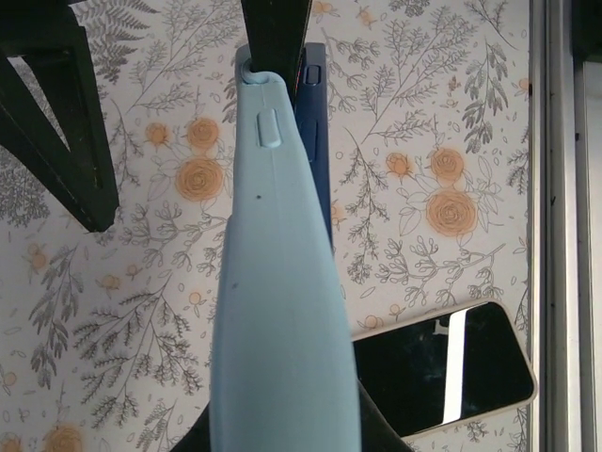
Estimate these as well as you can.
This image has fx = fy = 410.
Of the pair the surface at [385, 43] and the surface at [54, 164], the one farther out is the surface at [385, 43].
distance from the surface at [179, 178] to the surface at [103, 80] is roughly 12 centimeters
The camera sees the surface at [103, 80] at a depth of 35 centimeters.
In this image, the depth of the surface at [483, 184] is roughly 33 centimeters.
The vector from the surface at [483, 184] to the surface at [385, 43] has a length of 15 centimeters.
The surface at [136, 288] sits 31 centimeters from the camera.
